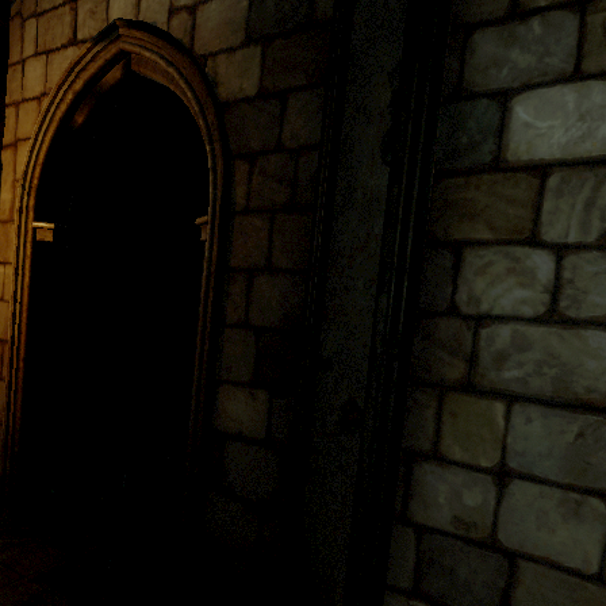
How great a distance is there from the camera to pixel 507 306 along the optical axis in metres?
2.11

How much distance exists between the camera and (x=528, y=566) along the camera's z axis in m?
1.92

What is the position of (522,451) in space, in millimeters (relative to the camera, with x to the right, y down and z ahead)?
(1042, 713, 1991)

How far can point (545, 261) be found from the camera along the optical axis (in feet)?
6.76

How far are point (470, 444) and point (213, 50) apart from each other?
9.53 ft

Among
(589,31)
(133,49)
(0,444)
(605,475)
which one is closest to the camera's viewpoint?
(605,475)

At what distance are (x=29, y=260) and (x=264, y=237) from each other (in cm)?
241

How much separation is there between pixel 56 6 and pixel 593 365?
4.74 meters

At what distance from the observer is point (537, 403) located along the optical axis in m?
1.99

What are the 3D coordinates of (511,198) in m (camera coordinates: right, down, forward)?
(1.00, -0.48, 2.16)

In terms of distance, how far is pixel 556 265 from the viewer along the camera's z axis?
2040 mm

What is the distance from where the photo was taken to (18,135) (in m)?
4.01

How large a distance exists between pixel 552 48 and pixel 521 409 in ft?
5.51

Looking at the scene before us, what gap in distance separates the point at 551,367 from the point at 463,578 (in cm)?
114

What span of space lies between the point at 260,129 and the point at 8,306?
2869 mm

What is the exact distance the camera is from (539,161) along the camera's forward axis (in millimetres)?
2122

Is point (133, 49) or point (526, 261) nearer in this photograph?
point (526, 261)

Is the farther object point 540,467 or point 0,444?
point 0,444

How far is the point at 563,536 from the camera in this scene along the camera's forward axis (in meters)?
1.88

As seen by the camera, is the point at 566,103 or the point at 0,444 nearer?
the point at 566,103

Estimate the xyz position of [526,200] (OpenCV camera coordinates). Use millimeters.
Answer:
(1056, -462, 2124)

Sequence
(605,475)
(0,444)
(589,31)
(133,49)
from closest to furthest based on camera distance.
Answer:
(605,475)
(589,31)
(133,49)
(0,444)

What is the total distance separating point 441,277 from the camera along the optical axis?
2259 mm
